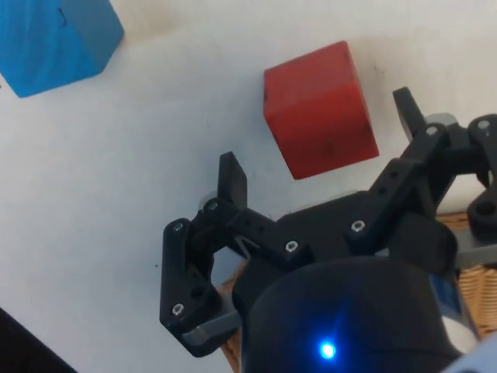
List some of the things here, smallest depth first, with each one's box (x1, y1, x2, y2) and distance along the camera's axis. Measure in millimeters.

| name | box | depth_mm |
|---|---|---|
| blue cube | [0, 0, 123, 97] | 222 |
| red cube | [264, 41, 379, 180] | 235 |

